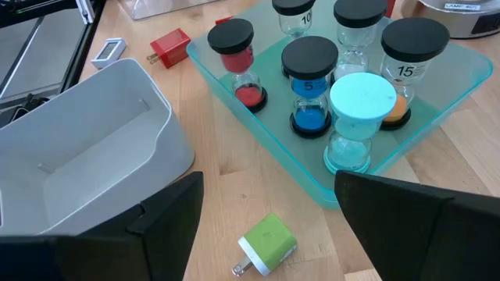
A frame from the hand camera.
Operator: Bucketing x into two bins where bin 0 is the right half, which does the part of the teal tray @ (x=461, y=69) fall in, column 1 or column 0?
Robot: Column 0.
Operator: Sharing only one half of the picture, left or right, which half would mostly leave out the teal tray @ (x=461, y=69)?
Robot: Left.
